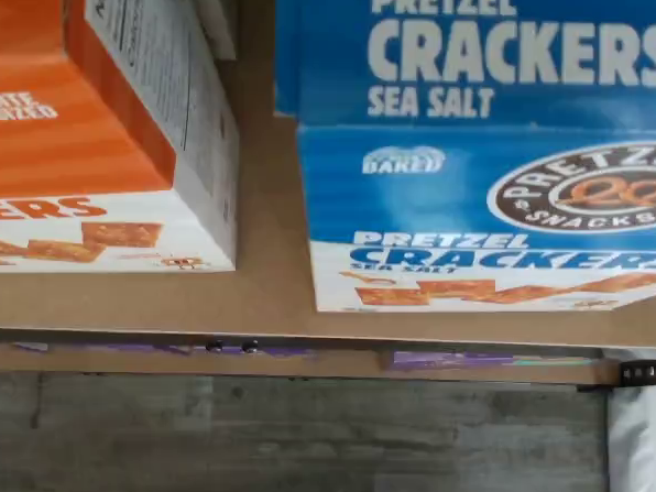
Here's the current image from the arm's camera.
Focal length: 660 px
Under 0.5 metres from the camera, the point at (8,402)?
no
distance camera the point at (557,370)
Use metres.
0.954 metres
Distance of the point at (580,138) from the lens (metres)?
0.122 metres
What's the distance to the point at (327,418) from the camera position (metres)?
1.008 metres
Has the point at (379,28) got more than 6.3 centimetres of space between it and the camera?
yes
